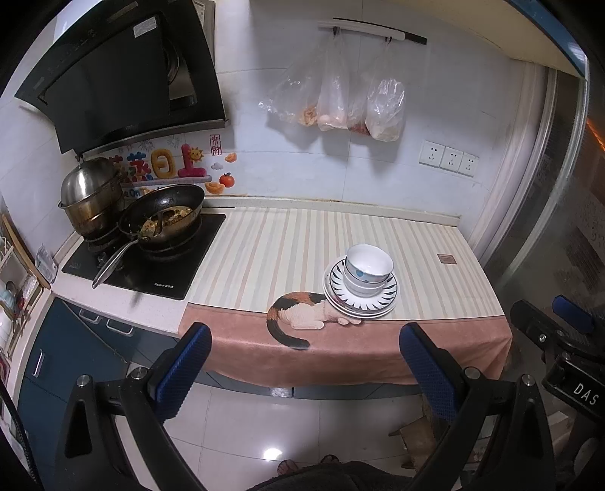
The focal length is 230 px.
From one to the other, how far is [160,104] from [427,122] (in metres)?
0.81

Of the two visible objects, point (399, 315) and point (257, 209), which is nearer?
point (399, 315)

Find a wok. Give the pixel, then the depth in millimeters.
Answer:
[163, 217], 685 millimeters

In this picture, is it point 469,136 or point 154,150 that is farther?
point 154,150

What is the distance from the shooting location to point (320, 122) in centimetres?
57.5

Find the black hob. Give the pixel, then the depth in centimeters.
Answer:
[151,261], 64.2 centimeters

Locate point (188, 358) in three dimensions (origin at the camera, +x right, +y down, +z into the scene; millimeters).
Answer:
(-50, 45, 86)

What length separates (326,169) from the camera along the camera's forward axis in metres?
0.78

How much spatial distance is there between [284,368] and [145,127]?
88.4cm

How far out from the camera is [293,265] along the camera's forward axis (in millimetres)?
675

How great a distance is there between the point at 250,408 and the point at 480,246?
4.335 ft

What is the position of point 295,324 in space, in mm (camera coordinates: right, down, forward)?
(-20, 162, 532)

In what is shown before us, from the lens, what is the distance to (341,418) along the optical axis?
0.96m

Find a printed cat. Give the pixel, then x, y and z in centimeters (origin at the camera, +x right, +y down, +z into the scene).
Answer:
[299, 315], at (-1.1, 14.5, 54.9)

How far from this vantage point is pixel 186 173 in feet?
2.61

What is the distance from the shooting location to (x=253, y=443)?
0.84 metres

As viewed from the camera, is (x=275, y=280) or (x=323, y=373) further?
(x=275, y=280)

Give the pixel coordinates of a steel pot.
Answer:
(89, 198)

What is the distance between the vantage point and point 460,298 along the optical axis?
59.4cm

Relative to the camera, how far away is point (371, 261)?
0.54 m

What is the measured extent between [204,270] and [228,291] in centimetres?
11.6

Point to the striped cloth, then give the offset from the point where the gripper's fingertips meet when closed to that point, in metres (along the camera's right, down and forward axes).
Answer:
(272, 249), offset (-0.096, -0.054, 0.589)
